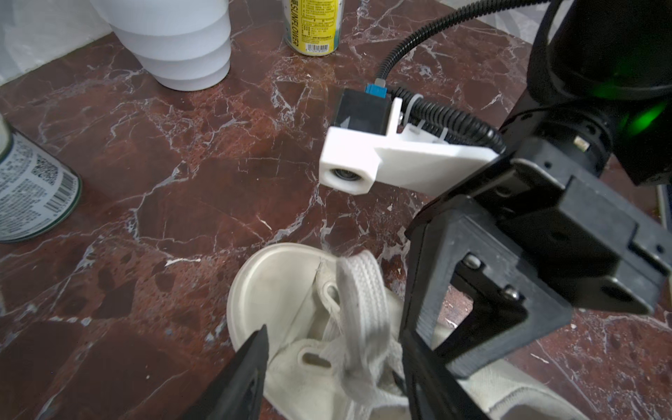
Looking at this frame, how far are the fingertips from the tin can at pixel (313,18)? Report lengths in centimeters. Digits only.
34.5
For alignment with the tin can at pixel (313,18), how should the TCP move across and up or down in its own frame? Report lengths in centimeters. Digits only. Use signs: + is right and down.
(-2.2, -15.5)
